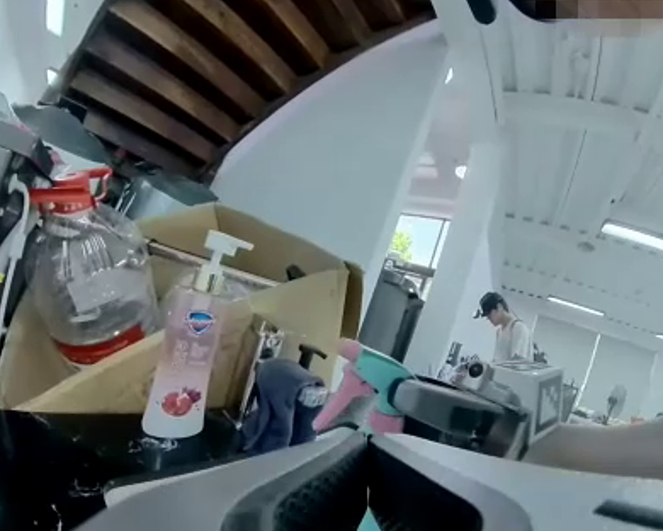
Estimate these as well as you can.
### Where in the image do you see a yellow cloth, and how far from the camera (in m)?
I can't tell, because I don't see any yellow cloth.

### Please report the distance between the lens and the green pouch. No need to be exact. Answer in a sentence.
No green pouch in view, so I can't say.

